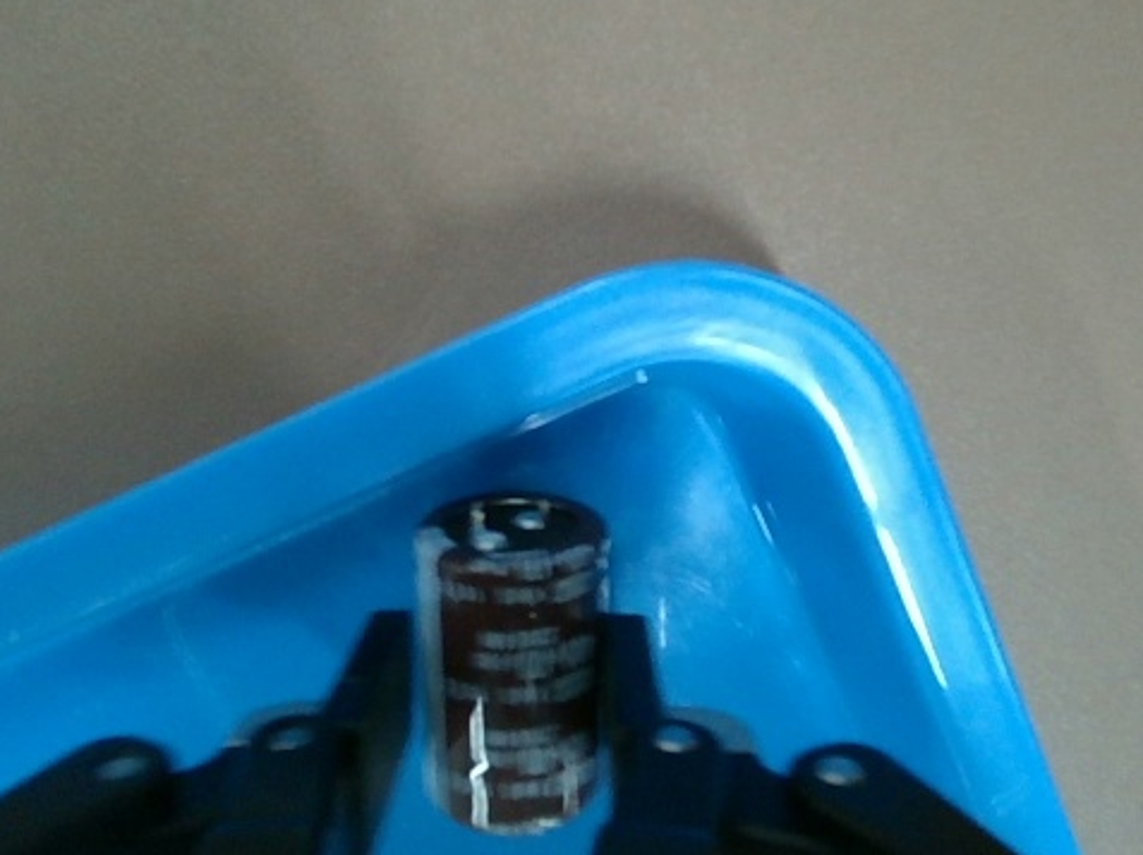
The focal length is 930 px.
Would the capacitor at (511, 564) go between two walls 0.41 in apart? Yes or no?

no

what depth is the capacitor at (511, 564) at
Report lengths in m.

0.131 m

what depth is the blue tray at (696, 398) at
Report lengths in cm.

15.7 cm

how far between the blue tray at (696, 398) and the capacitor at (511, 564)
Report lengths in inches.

1.8 in

